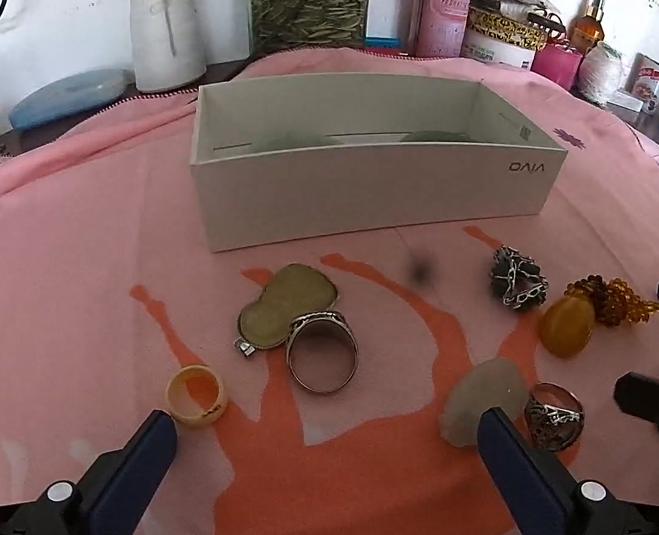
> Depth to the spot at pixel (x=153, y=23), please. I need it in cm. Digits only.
25.9
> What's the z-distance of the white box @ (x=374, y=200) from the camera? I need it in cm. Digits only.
16.1
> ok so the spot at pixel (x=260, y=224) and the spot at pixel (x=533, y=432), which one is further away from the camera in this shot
spot at pixel (x=260, y=224)
